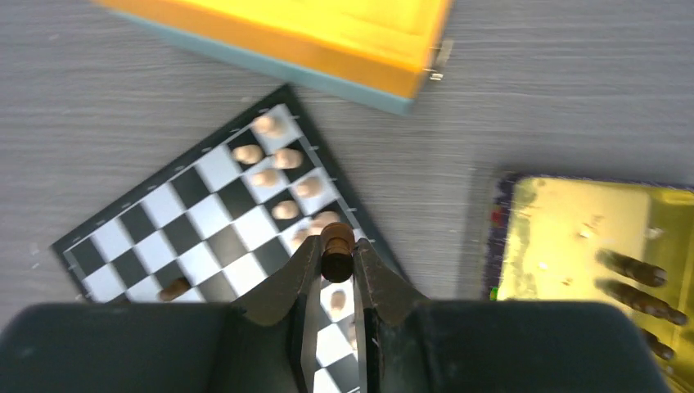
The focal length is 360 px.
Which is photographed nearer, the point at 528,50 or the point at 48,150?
the point at 528,50

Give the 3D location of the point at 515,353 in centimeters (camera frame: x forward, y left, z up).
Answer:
(3.1, -1.5, -1.3)

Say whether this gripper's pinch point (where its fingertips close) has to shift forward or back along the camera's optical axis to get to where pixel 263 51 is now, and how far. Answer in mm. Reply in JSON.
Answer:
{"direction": "forward", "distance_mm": 84}

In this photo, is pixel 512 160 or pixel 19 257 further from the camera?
pixel 19 257

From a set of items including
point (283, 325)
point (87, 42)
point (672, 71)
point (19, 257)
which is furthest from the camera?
point (19, 257)

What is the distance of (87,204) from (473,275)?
14.97 inches

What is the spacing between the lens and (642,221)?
0.983 ft

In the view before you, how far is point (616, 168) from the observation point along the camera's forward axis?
0.987 feet

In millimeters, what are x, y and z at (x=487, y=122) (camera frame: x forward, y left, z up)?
(308, -126, 69)

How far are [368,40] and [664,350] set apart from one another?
334 mm

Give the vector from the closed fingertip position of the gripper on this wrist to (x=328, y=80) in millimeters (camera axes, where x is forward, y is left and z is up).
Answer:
(103, 7, 104)

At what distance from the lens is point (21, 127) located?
351mm

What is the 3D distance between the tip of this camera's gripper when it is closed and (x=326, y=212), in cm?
16.0

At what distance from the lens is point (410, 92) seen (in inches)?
8.39

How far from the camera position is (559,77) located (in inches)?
11.78

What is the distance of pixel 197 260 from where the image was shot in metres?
0.327

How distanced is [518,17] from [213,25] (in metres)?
0.249

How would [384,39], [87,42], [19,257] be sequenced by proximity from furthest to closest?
[19,257] → [87,42] → [384,39]

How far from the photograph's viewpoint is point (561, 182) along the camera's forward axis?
303 millimetres

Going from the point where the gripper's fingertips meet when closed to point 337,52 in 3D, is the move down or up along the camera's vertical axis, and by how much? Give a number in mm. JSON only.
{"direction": "up", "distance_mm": 93}

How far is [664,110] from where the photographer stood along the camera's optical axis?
29.3 cm

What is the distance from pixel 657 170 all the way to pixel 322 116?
0.956 ft

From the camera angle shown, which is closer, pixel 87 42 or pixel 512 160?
pixel 512 160

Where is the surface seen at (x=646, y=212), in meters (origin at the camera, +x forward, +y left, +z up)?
(0.298, -0.259, -0.010)

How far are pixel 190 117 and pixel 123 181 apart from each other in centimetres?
9.3

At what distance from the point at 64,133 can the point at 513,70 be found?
42.8 cm

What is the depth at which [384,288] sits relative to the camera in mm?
87
